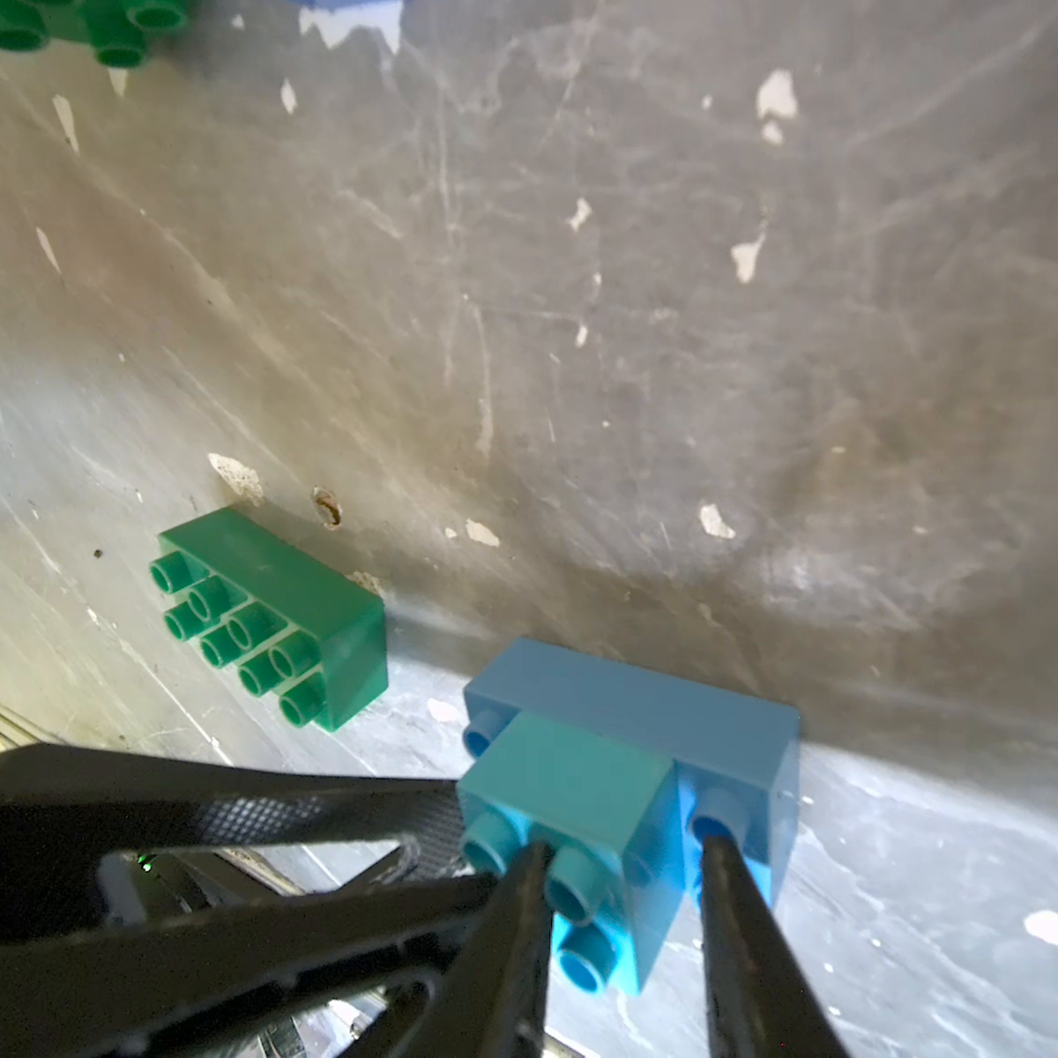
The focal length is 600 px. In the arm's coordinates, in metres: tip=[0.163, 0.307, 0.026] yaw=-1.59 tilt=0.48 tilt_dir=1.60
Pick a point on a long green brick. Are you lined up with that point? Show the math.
Long green brick: pixel (270, 611)
Spot straight below the gripper: (618, 872)
Error right in the picture ≈ -0.098 m
Error up in the picture ≈ 0.008 m
Picture right, in the arm's axes = (cos(yaw), sin(yaw)) = (cos(-1.59), sin(-1.59)) = (-0.019, -1.000)
Picture up, in the arm's axes = (-sin(yaw), cos(yaw)) = (1.000, -0.019)
Move = error right × picture right + error up × picture up = -0.098 × (-0.019, -1.000) + 0.008 × (1.000, -0.019) = (0.010, 0.098) m
Target = tip + move = (0.163, 0.307) + (0.010, 0.098) = (0.173, 0.405) m
Length of the move = √(0.010² + 0.098²) = 0.099 m
Lined up (within 0.02 m)? 0.099 ≥ 0.02, so no
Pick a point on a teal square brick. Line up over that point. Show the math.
Teal square brick: pixel (557, 784)
Spot straight below the gripper: (618, 872)
Error right in the picture ≈ -0.009 m
Error up in the picture ≈ 0.014 m
Picture right, in the arm's axes = (cos(yaw), sin(yaw)) = (cos(-1.59), sin(-1.59)) = (-0.019, -1.000)
Picture up, in the arm's axes = (-sin(yaw), cos(yaw)) = (1.000, -0.019)
Move = error right × picture right + error up × picture up = -0.009 × (-0.019, -1.000) + 0.014 × (1.000, -0.019) = (0.014, 0.009) m
Target = tip + move = (0.163, 0.307) + (0.014, 0.009) = (0.177, 0.316) m
Length of the move = √(0.014² + 0.009²) = 0.017 m
Already lined up (within 0.02 m)? 0.017 < 0.02, so yes
